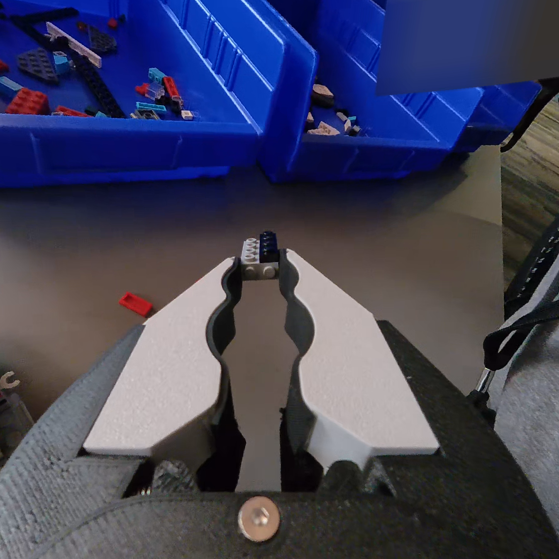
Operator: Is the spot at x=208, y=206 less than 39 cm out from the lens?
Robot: Yes
